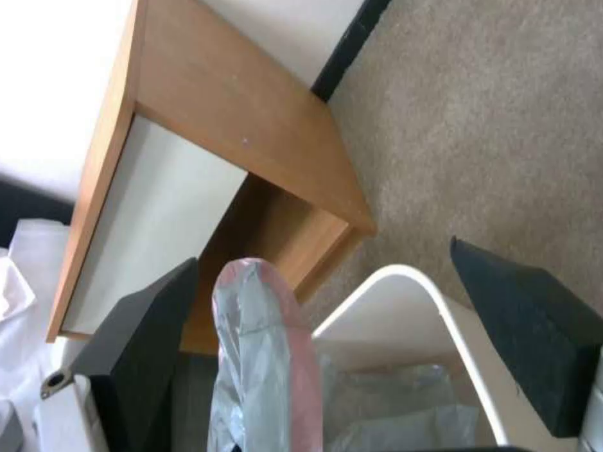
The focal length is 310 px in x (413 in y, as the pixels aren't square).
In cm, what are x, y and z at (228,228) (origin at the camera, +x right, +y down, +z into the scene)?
(-20.7, 0.5, 88.9)

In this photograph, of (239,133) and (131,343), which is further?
(239,133)

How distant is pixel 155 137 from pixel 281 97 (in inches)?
12.10

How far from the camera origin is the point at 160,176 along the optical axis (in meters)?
0.396

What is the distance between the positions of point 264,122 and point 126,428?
0.469 meters

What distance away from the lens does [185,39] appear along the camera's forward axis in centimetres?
47.6

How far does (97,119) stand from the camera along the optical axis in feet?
2.200

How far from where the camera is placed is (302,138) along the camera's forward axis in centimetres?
58.7

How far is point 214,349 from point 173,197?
1.201ft

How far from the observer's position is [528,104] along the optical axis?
453 millimetres

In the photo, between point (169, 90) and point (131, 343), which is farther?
point (169, 90)

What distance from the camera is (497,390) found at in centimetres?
18.1

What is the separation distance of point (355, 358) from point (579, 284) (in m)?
0.285

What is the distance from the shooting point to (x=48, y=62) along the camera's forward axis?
0.589m

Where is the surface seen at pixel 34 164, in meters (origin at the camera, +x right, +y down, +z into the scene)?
(-0.595, -0.104, 0.691)

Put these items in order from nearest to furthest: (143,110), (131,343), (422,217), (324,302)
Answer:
(131,343) < (143,110) < (422,217) < (324,302)

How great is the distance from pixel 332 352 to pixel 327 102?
58.0 centimetres

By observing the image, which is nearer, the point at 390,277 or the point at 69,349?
the point at 390,277

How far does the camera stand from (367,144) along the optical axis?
671 mm

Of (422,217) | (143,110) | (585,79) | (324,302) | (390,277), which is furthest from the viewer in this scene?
(324,302)

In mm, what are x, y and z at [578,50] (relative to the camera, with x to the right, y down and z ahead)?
(374, -178, 419)

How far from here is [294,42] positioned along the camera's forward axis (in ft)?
2.282

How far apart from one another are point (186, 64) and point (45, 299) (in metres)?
0.465
